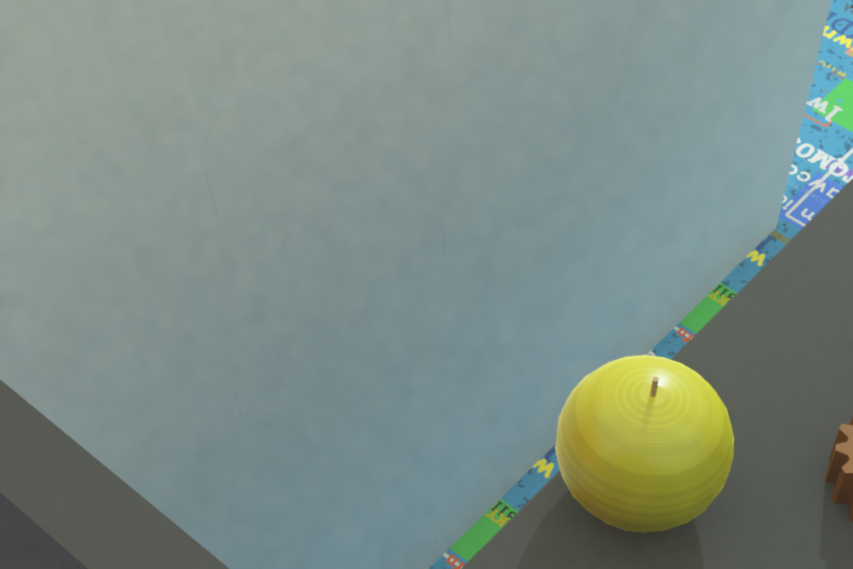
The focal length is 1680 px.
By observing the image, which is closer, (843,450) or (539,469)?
(843,450)

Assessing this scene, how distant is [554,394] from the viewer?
1703 mm

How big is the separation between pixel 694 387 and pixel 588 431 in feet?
0.156

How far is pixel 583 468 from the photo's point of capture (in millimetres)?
679

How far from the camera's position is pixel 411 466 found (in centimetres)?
151.5

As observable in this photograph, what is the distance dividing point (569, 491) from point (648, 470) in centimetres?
4.7

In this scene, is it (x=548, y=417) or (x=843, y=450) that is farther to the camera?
(x=548, y=417)

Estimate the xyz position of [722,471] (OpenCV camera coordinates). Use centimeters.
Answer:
(12.1, 7.6, 68.3)

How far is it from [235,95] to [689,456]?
44.3cm

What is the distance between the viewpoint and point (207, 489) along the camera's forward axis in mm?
1239

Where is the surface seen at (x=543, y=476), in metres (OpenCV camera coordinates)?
(0.122, 0.202, 1.758)

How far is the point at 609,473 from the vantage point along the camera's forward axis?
671 mm

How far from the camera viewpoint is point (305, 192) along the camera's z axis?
112.7 cm

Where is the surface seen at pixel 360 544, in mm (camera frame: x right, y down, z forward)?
(-60, 235, 1517)

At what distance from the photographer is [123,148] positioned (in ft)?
3.122

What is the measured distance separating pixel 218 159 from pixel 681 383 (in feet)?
1.420

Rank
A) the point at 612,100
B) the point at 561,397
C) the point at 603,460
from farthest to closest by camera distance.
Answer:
the point at 561,397 → the point at 612,100 → the point at 603,460

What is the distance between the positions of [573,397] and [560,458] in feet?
0.084

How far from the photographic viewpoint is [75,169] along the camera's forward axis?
927mm

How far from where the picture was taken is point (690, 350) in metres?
0.778

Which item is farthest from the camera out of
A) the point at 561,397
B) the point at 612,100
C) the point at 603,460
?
the point at 561,397

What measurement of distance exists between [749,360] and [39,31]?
389 millimetres
